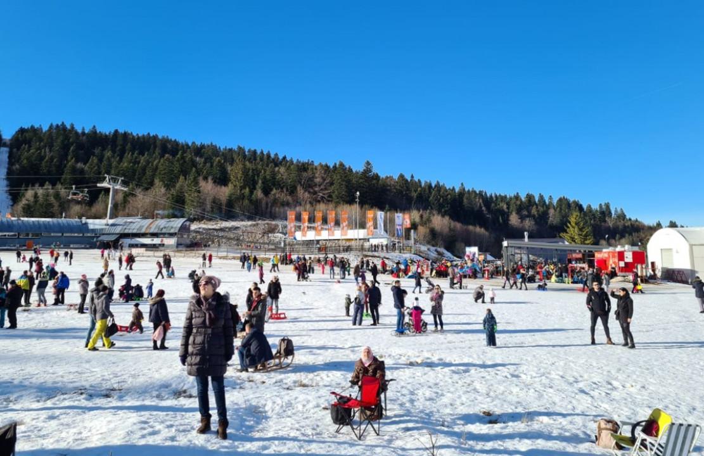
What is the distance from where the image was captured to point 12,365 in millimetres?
7586

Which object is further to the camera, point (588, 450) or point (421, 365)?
point (421, 365)

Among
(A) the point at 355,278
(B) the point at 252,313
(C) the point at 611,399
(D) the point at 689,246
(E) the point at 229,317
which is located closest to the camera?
(E) the point at 229,317

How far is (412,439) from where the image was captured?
15.0 feet

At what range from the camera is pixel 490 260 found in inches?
2347

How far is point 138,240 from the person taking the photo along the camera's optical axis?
56719mm

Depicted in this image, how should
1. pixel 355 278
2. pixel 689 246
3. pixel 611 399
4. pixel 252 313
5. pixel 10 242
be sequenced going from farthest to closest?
pixel 10 242
pixel 689 246
pixel 355 278
pixel 252 313
pixel 611 399

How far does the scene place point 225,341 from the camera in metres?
4.14

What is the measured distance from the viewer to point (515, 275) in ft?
84.7

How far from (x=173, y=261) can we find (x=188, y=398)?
3616 centimetres

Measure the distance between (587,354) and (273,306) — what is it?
1037 centimetres

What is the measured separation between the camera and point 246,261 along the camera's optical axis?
3422cm

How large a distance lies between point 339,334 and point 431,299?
10.3ft

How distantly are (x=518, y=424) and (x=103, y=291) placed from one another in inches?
323

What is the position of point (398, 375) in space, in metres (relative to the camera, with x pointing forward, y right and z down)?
(7.35, 0.85, 2.66)

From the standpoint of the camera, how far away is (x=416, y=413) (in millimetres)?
5449

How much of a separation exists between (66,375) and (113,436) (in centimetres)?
351

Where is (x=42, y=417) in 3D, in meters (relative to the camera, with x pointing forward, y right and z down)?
(4.78, -3.63, 2.23)

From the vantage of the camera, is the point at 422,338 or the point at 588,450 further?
the point at 422,338

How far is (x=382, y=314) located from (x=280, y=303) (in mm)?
4667

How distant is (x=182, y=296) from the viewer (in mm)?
18391

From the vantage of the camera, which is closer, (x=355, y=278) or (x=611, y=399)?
(x=611, y=399)

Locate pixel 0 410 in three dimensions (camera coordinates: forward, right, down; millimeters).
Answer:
(5102, -4406, 2295)
